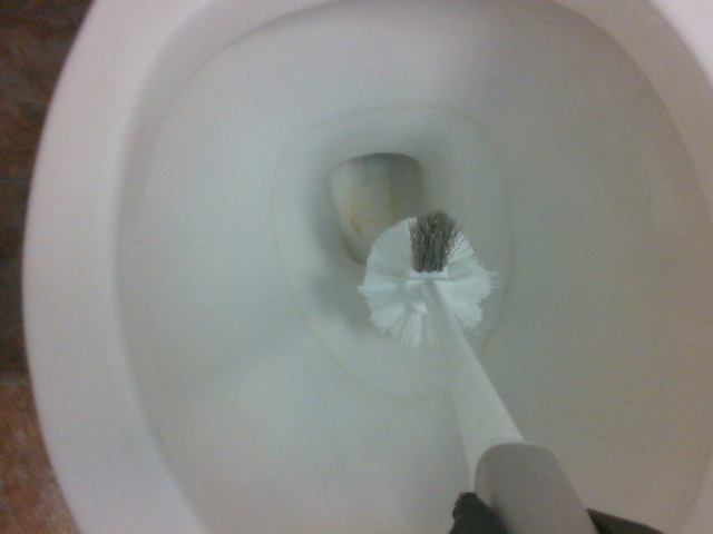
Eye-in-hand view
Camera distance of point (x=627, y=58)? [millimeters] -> around 375 millimetres
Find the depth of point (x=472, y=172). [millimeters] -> around 503 millimetres
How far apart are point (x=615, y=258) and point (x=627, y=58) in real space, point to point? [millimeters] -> around 121 millimetres
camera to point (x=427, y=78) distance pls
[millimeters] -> around 450 millimetres
